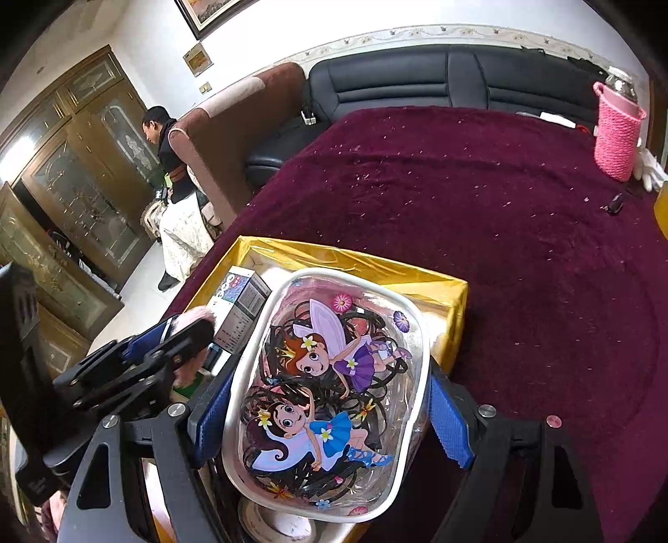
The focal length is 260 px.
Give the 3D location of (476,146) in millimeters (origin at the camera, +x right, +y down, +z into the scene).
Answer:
(218, -210, 291)

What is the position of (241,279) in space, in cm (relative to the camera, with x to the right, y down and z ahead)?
(-8.2, -0.9, 22.9)

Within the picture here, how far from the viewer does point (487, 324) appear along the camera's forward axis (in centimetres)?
16.7

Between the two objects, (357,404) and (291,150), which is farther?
(291,150)

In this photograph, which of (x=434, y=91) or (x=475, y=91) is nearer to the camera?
(x=475, y=91)

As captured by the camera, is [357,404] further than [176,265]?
No

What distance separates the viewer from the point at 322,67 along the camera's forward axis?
107.6 centimetres

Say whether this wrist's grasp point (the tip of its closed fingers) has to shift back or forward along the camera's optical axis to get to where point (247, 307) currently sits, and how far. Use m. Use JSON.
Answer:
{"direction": "forward", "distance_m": 0.101}

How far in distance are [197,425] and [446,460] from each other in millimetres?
149

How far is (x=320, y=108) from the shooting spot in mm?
1222

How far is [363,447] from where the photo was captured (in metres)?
0.081

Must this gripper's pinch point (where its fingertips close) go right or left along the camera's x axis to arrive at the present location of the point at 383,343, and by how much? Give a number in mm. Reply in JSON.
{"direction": "right", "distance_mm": 21}

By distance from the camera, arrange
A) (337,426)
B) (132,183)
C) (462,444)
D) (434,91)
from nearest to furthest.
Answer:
(462,444) < (337,426) < (434,91) < (132,183)

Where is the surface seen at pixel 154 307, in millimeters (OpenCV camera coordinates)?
(-1388, 148, 1687)

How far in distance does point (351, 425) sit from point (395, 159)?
1.138 feet

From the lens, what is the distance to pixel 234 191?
3.998ft

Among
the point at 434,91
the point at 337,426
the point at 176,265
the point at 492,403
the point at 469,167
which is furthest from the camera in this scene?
the point at 176,265

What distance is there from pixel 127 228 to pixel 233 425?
3.168m

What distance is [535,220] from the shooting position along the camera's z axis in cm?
19.6

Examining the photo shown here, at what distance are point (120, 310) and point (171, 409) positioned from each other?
110.20 inches

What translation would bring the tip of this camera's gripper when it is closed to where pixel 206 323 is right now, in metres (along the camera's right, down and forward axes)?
(-0.083, -0.014, 0.026)

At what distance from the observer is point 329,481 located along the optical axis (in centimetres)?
7.3

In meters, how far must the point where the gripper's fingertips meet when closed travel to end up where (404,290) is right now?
0.076

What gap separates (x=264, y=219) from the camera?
1.102 feet

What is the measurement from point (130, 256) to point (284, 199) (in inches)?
115.27

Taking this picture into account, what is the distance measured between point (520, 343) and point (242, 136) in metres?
1.409

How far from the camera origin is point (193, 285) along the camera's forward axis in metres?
0.309
